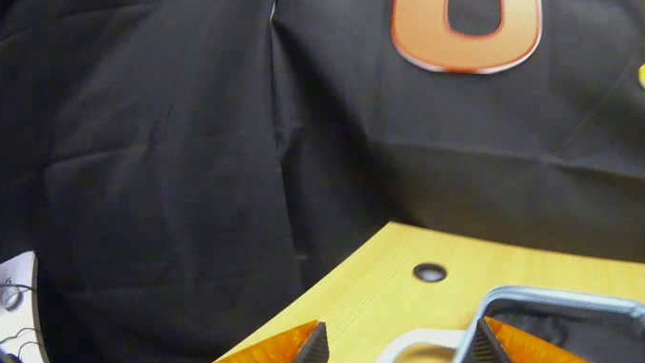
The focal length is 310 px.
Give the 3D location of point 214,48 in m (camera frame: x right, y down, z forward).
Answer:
(-0.244, -0.304, 0.544)

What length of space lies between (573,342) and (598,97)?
39.1cm

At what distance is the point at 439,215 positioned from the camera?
0.51 m

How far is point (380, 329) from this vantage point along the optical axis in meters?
0.29

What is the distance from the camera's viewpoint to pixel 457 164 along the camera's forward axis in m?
0.46

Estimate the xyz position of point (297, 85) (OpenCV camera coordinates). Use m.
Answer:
(-0.061, -0.226, 0.609)

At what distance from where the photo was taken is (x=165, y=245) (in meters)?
0.57

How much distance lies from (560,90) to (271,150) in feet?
1.82

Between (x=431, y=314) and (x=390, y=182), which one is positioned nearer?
(x=431, y=314)

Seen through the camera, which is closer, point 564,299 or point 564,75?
point 564,299

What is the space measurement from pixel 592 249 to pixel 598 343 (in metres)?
0.27

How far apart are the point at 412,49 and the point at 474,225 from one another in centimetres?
37.2

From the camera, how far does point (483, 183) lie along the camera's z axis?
44.1 cm

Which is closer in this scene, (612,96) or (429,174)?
(612,96)

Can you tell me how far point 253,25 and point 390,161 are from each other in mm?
452

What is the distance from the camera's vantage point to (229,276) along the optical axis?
2.083 feet

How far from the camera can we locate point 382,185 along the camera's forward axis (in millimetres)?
566

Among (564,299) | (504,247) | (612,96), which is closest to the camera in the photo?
(564,299)

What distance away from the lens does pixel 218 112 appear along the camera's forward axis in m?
0.58

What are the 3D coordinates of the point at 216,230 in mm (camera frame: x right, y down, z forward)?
(-233, 113, 615)

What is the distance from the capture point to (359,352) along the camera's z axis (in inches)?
10.47

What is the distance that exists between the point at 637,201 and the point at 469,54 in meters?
0.39

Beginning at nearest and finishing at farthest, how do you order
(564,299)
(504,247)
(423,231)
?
(564,299) < (504,247) < (423,231)
